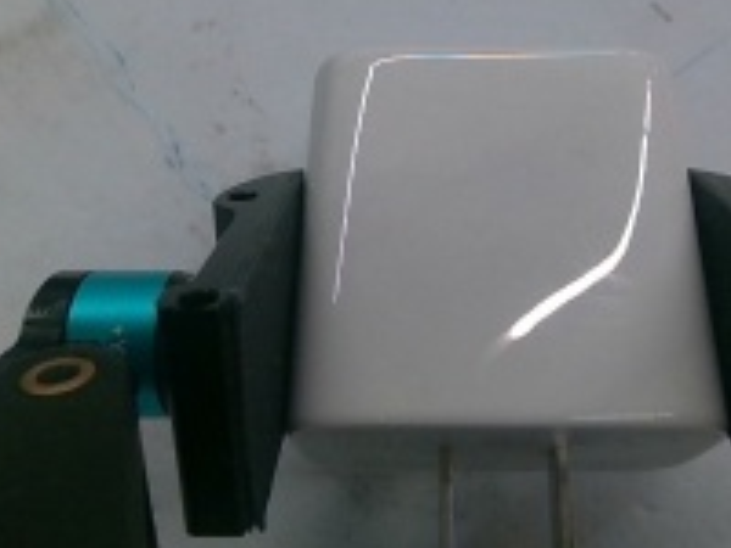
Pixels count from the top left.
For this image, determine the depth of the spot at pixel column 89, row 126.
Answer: I'd say 5.5 inches.
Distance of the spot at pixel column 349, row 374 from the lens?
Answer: The depth is 3.0 inches.
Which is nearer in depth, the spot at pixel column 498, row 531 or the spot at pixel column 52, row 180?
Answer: the spot at pixel column 498, row 531
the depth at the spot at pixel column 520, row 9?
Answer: Close to 5.8 inches.
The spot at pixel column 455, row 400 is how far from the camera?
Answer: The depth is 3.0 inches.
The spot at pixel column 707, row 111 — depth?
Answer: Approximately 5.4 inches.
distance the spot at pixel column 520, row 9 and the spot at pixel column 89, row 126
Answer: They're about 3.2 inches apart.
